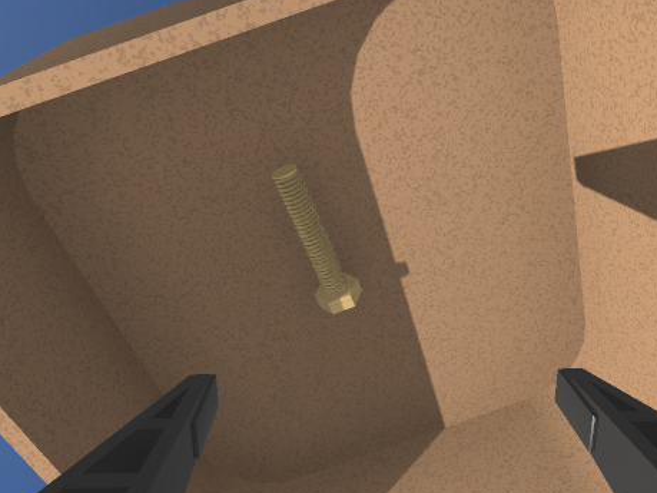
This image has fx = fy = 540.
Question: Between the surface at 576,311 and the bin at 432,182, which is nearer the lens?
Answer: The bin at 432,182 is the nearer one.

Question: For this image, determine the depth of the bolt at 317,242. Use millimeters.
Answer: I'd say 195 millimeters.

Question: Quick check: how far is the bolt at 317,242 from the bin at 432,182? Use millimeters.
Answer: Best guess: 50 millimeters.

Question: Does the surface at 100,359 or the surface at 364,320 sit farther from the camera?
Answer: Farther: the surface at 364,320

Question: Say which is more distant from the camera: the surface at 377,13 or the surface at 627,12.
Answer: The farther one is the surface at 377,13.

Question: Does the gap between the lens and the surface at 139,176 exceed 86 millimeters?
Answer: yes

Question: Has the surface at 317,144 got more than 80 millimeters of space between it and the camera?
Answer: yes

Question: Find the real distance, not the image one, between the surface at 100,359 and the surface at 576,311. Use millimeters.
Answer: roughly 202 millimeters

